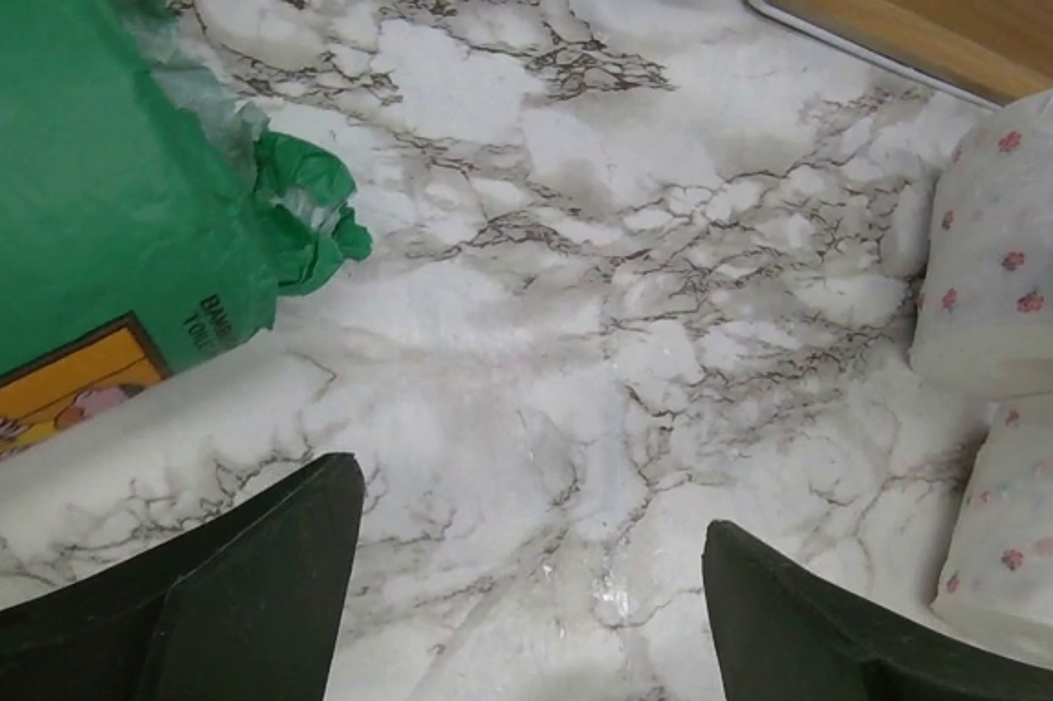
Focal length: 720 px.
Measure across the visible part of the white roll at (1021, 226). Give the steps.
Actual span ≈ 13.6 cm
Edge pixels: (1021, 101), (1021, 394)
Span in pixels = 394 − 101 = 293 px
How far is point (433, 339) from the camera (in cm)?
26.3
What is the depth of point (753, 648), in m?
0.119
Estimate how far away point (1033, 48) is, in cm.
40.0
